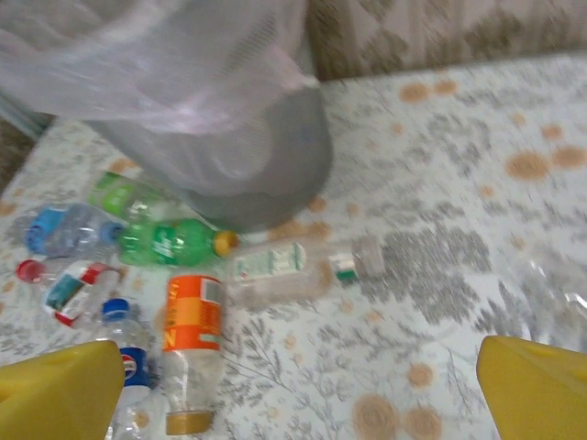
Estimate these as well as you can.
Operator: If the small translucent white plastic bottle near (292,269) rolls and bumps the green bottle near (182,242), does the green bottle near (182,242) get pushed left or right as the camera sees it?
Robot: left
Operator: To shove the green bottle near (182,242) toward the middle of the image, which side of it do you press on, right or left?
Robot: left
